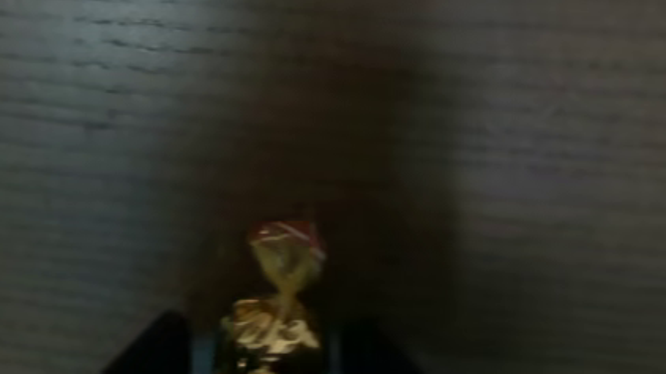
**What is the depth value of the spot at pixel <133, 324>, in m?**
Somewhere near 0.105 m.

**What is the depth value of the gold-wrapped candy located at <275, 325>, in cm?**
Its depth is about 9.7 cm.

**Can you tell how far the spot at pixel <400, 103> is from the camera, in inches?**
Roughly 3.7 in.

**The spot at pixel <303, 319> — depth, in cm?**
I'd say 9.8 cm.

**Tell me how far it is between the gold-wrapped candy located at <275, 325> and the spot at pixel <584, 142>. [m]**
About 0.066 m apart.

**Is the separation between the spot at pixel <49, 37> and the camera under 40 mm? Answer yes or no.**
no

